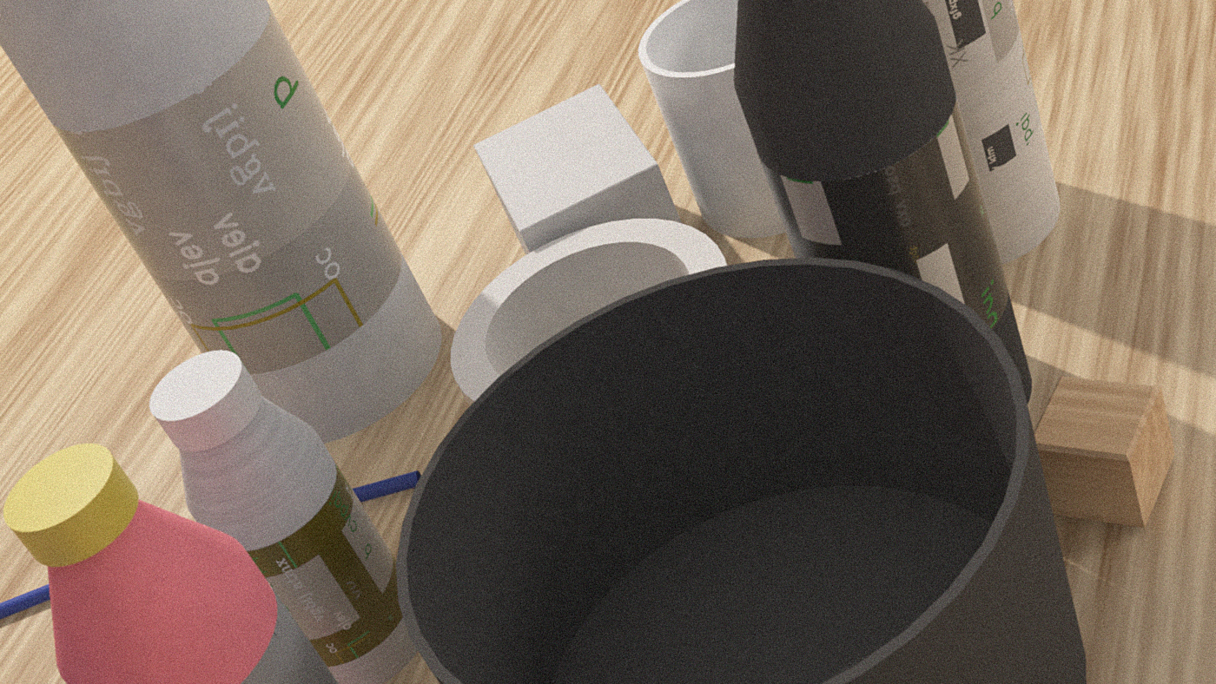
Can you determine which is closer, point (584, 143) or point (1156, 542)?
point (1156, 542)

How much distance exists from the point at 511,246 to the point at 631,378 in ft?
0.725

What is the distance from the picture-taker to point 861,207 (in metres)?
0.492

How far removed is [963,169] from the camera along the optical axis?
0.502 metres

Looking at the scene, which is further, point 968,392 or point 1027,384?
point 1027,384

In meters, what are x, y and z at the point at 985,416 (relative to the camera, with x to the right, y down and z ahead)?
(0.105, 0.021, 0.480)

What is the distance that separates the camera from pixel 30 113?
3.369 ft

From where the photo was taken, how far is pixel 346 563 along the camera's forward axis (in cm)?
53.9

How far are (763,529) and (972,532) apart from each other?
6.8cm

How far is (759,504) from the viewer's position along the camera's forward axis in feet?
1.840

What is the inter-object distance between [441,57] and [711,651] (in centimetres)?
45.9

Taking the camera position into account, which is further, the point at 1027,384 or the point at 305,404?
the point at 305,404

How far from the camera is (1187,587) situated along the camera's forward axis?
48.4 centimetres

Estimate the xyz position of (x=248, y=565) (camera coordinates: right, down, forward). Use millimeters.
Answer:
(-95, 59, 456)

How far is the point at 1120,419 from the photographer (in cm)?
49.7

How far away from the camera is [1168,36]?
2.247 ft

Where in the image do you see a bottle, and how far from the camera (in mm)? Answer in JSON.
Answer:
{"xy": [287, 514], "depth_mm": 519}

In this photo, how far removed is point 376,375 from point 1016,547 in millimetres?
323
